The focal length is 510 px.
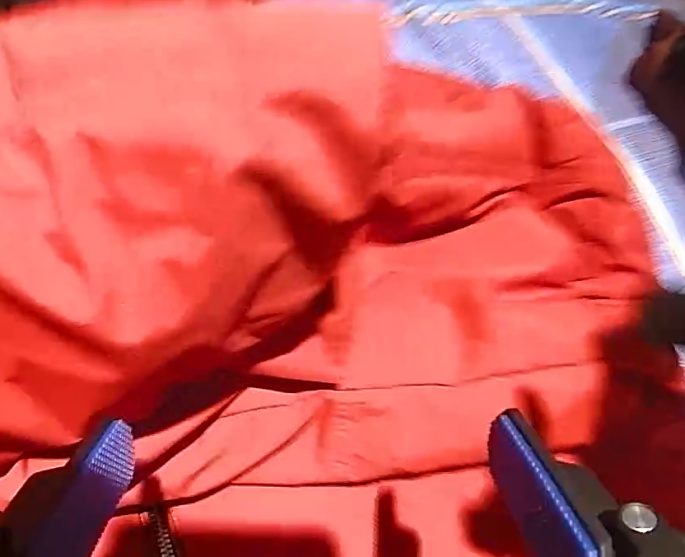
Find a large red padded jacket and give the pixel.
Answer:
(165,233)

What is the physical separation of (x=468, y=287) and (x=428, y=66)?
0.210m

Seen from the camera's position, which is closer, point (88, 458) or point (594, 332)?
point (88, 458)

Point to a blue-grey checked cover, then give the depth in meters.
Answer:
[527, 44], 0.405 meters

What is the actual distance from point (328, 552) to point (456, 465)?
6.5 cm

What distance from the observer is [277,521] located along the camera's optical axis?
182 mm

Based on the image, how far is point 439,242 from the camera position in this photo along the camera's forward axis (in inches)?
9.43

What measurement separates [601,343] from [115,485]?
0.728ft

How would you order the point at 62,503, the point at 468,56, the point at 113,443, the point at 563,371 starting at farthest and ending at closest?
the point at 468,56
the point at 563,371
the point at 113,443
the point at 62,503

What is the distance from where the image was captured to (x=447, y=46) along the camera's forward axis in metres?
0.377

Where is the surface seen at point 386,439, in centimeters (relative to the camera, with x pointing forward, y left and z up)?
(19.8, -1.8, -6.5)

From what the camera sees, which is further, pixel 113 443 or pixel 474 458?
pixel 474 458

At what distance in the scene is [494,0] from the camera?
1.403ft

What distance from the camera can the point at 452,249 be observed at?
23.8 cm

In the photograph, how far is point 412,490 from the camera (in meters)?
0.196

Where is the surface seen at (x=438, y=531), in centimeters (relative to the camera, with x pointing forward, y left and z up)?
(18.8, -4.1, -10.3)

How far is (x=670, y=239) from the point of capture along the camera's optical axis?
345mm

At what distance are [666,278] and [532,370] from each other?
0.197 meters

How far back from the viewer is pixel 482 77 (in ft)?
1.207
